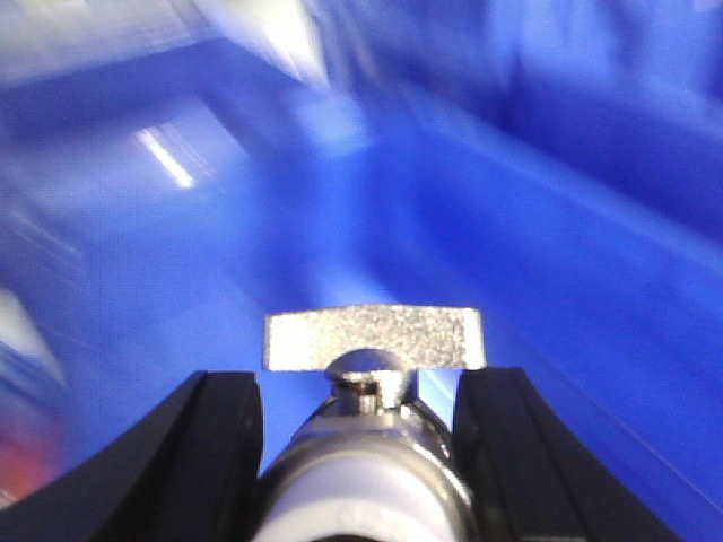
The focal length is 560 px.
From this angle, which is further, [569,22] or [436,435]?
[569,22]

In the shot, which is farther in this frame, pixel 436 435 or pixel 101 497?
pixel 436 435

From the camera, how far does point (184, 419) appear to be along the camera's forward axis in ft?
0.30

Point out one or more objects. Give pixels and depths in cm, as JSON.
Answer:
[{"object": "valve", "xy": [374, 451], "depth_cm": 9.3}, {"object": "flat grey handle", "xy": [375, 339], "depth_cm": 10.6}]

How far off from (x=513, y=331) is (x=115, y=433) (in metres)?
0.29

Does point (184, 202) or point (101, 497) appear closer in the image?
point (101, 497)

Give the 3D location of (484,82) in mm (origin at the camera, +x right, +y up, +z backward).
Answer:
(132, 160, -548)

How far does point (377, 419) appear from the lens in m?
0.10

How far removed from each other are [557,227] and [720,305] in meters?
0.11

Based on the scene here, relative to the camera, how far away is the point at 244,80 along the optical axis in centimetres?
78.0

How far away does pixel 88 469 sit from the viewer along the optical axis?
0.08 m

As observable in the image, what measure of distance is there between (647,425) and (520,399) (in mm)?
307

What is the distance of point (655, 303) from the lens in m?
0.32

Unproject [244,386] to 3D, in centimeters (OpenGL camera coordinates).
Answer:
(-1.9, -2.5, -10.1)

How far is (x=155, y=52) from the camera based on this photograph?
799mm

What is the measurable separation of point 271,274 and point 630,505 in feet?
1.43

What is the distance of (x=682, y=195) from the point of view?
0.43 m

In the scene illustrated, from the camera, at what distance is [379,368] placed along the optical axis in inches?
4.21
